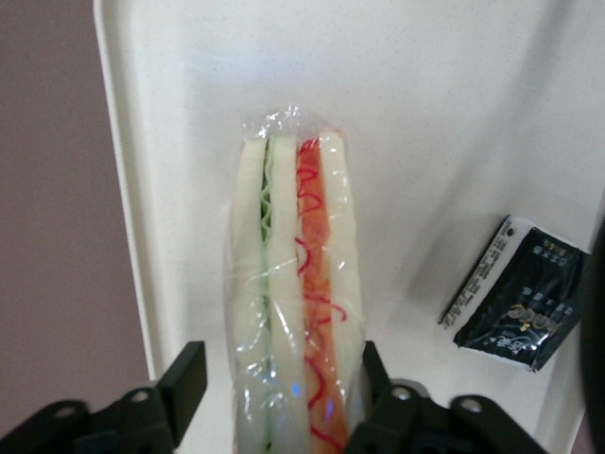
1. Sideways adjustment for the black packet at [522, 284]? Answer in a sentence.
Laterally, the black packet at [522, 284] lies away from the gripper tips by 11.4 cm right.
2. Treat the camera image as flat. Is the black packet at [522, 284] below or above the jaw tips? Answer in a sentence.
The black packet at [522, 284] appears above the jaw tips in the camera image.
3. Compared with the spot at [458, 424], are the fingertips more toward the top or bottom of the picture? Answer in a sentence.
The fingertips are closer to the top edge than the spot at [458, 424].
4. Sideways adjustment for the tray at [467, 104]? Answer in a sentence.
Laterally, the tray at [467, 104] lies away from the gripper tips by 8.7 cm right.
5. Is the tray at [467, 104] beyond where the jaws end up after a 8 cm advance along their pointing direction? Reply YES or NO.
NO
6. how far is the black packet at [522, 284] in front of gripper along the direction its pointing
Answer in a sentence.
Measured along the approach axis, the fingertips are short of the black packet at [522, 284] by 2.4 cm.
